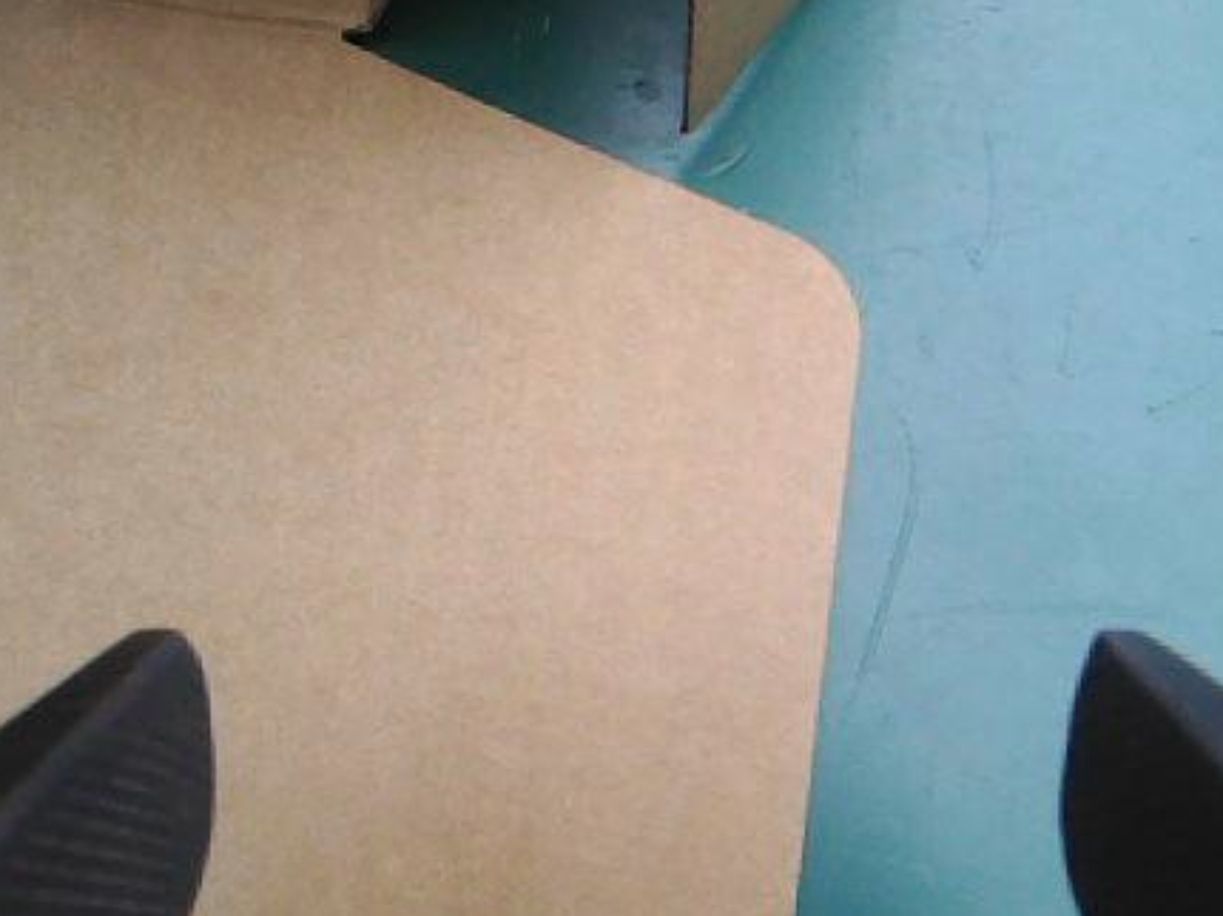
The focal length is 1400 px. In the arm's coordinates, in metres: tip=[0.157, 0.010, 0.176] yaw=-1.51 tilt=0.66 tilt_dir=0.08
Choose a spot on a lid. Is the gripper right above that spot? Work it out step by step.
Lid: at (419, 598)
Where the gripper would land: (630, 754)
Offset right in the picture ≈ -0.034 m
Offset up in the picture ≈ 0.023 m
Picture right, in the arm's axes = (cos(yaw), sin(yaw)) = (cos(-1.51), sin(-1.51)) = (0.061, -0.998)
Picture up, in the arm's axes = (-sin(yaw), cos(yaw)) = (0.998, 0.061)
Move = offset right × picture right + offset up × picture up = -0.034 × (0.061, -0.998) + 0.023 × (0.998, 0.061) = (0.021, 0.035) m
Goal = tip + move = (0.157, 0.010) + (0.021, 0.035) = (0.178, 0.045) m
Distance to move = √(0.021² + 0.035²) = 0.041 m
Lined up (within 0.02 m)? 0.041 ≥ 0.02, so no
